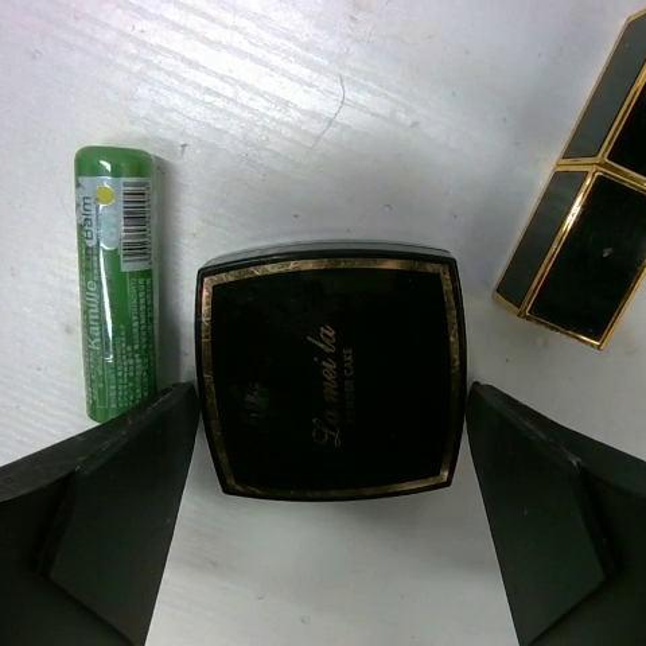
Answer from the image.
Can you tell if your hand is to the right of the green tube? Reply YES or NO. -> YES.
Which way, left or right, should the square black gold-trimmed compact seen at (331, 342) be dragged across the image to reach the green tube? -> Left.
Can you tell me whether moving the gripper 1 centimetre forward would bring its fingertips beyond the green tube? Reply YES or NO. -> NO.
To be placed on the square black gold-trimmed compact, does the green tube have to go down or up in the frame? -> Down.
